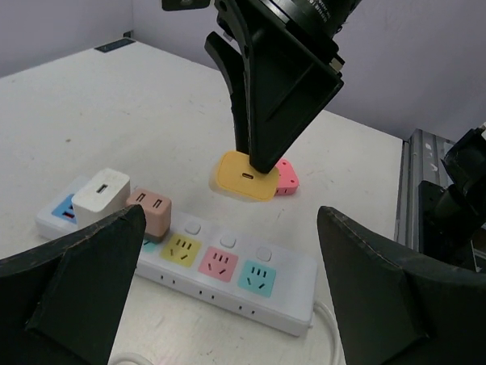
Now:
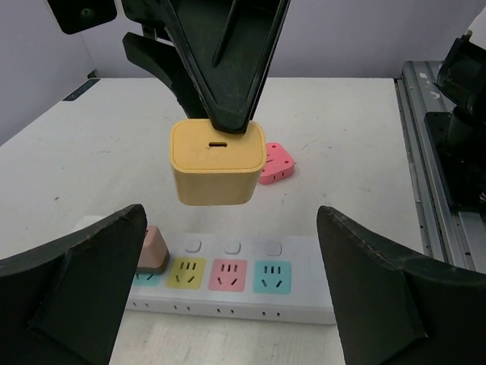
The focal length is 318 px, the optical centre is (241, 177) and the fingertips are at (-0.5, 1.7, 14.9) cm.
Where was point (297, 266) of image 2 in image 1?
[281, 275]
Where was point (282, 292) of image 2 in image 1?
[263, 294]
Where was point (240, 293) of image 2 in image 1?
[225, 283]
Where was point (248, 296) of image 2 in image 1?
[231, 288]
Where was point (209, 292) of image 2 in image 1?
[197, 274]
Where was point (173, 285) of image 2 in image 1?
[167, 257]
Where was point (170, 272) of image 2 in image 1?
[166, 245]
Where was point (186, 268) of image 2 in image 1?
[182, 246]
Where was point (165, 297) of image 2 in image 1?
[155, 265]
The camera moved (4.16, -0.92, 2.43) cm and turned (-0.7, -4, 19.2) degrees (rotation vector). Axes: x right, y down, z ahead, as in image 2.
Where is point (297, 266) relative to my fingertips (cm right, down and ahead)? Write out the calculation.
Match in image 1: (281, 275)
Lens distortion: small
Corrected for the turn = (281, 275) rotated by (0.7, 4, -19.2) degrees = (333, 250)
Shift in x = 333 - 297 = 36 px
Pixels from centre = 333 - 241 = 92 px
Depth = (focal length * move right - pixels from centre * move ahead) / shift = (318 * 4.16 - 92 * 2.43) / 36 = (1322.88 - 223.56) / 36 = 1099.32 / 36 = 30.5 cm
Right of the camera = (x - centre x) * depth / focal length = (297 - 241) * 30.5 / 318 = 5.4 cm
Down from the camera = (y - centre y) * depth / focal length = (266 - 177) * 30.5 / 318 = 8.5 cm
Offset = (right, down, depth) - fingertips = (5.4, 8.5, 30.5) - (-0.5, 1.7, 14.9) = (5.9, 6.8, 15.6) cm
Is that point where the fingertips would close? no
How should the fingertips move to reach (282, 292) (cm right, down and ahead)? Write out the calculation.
Match in image 1: (263, 294)
Lens distortion: small
Corrected for the turn = (263, 294) rotated by (0.7, 4, -19.2) degrees = (322, 273)
Shift in x = 322 - 282 = 40 px
Pixels from centre = 322 - 241 = 81 px
Depth = (focal length * move right - pixels from centre * move ahead) / shift = (318 * 4.16 - 81 * 2.43) / 40 = (1322.88 - 196.83) / 40 = 1126.05 / 40 = 28.2 cm
Right of the camera = (x - centre x) * depth / focal length = (282 - 241) * 28.2 / 318 = 3.6 cm
Down from the camera = (y - centre y) * depth / focal length = (292 - 177) * 28.2 / 318 = 10.2 cm
Offset = (right, down, depth) - fingertips = (3.6, 10.2, 28.2) - (-0.5, 1.7, 14.9) = (4.1, 8.5, 13.3) cm
Is that point where the fingertips would close? no
